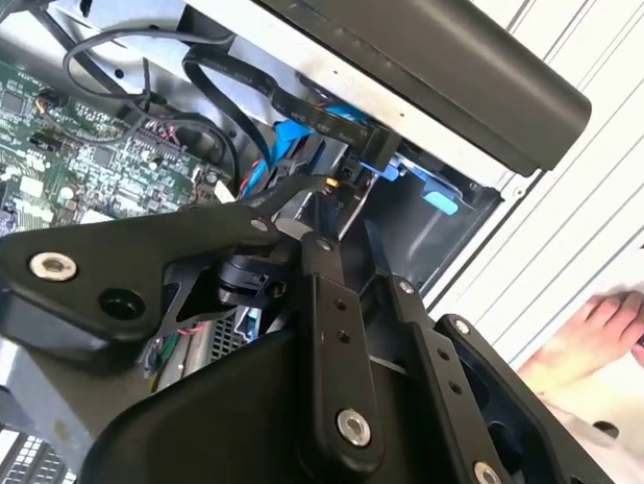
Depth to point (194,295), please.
About 108 millimetres.

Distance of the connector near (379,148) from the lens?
About 140 millimetres.

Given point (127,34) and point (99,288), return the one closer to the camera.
Point (99,288).

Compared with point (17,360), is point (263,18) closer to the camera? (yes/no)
No.

